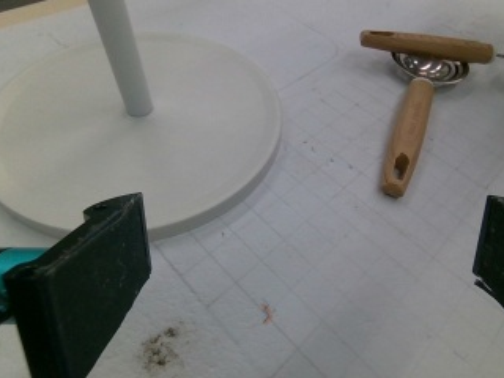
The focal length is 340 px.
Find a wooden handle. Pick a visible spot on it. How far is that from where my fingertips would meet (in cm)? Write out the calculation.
Where the fingertips would meet: at (308, 207), depth: about 11.2 cm
Wooden handle: at (422, 44), depth: about 30.4 cm
Forward = object depth - fingertip depth = 30.4 - 11.2 = 19.2 cm
Right of the fingertips: about 12.1 cm
Down from the fingertips: about -13.4 cm
Distance = sqrt(forward^2 + right^2 + down^2) = sqrt(19.2^2 + 12.1^2 + (-13.4)^2) = 26.4 cm
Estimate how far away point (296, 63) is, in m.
0.318
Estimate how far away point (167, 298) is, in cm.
17.9
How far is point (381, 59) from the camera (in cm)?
33.7
